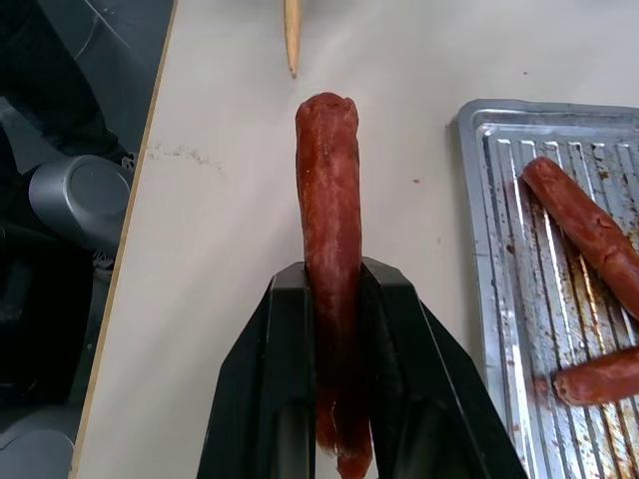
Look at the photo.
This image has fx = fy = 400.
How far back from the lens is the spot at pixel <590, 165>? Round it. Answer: Roughly 21 cm.
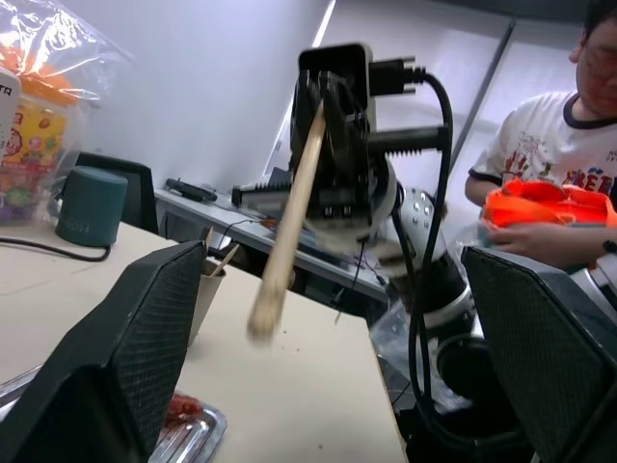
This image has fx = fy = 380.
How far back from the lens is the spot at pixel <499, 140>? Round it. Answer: Roughly 97 cm.
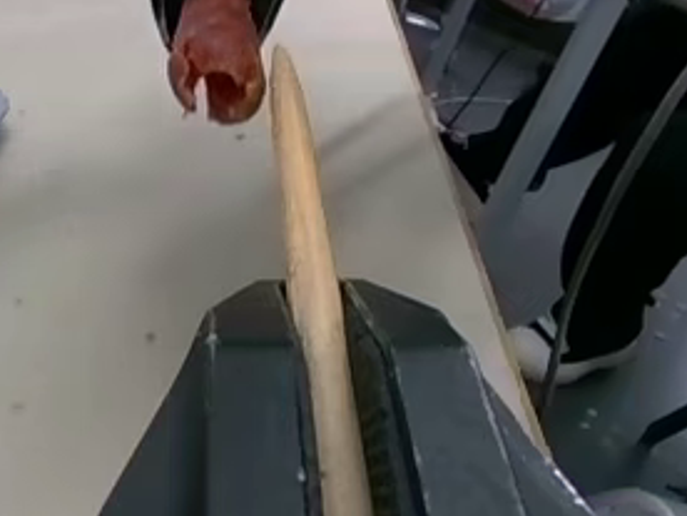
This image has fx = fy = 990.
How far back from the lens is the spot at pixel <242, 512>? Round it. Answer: Roughly 6 cm.
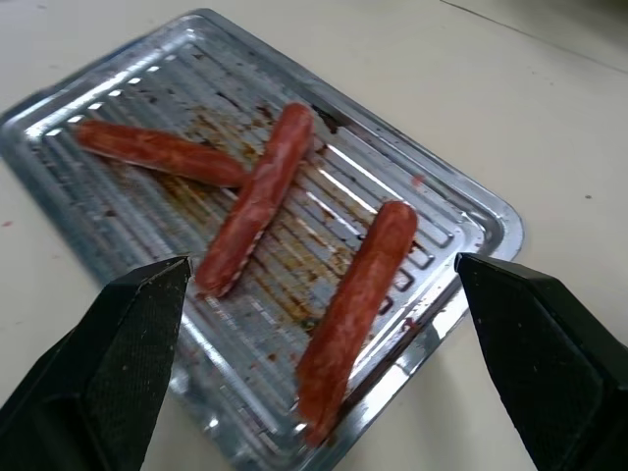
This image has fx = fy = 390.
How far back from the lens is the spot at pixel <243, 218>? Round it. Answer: Roughly 16 cm.
